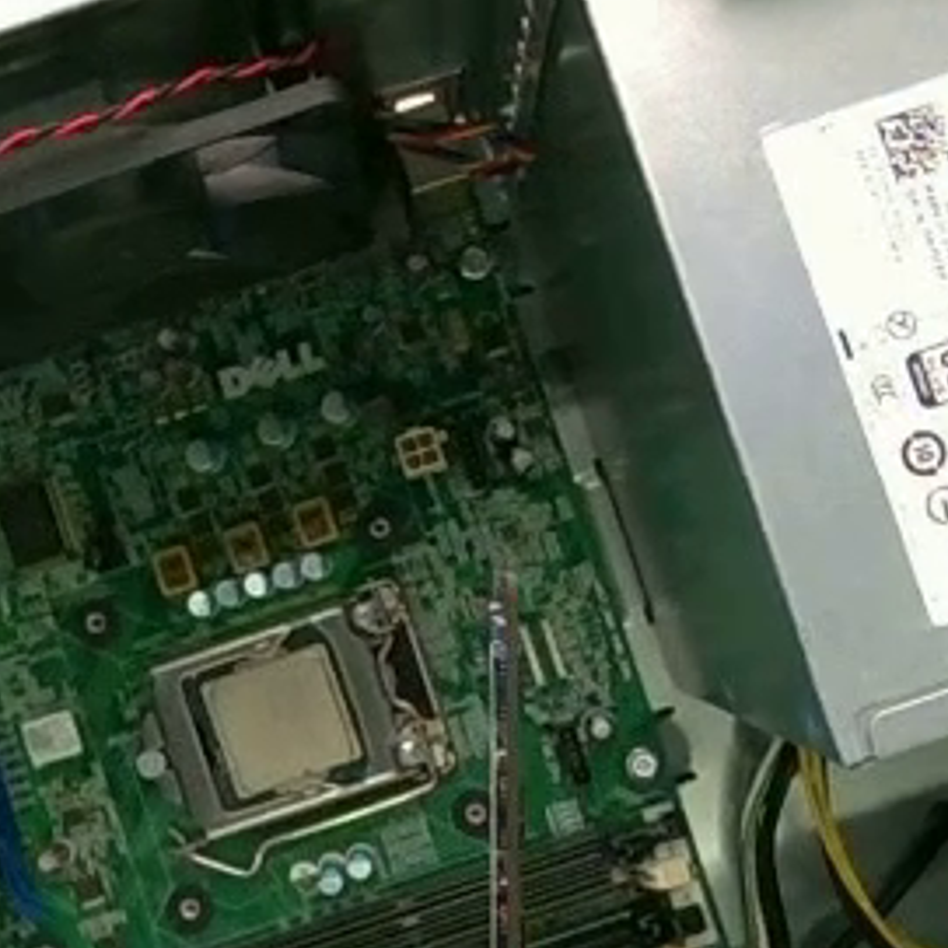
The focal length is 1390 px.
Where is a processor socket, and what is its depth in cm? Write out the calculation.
Position in the image: (299, 725)
Edge pixels: (176, 779), (428, 682)
Size in the image = sqrt((428 - 176)^2 + (779 - 682)^2) = 270 px
Actual size: about 6.6 cm
Depth = focal length * actual size / size in the image = 1390 * 6.6 / 270 = 34.0 cm
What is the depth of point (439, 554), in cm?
34.6
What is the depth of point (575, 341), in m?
0.327
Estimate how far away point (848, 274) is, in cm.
20.6
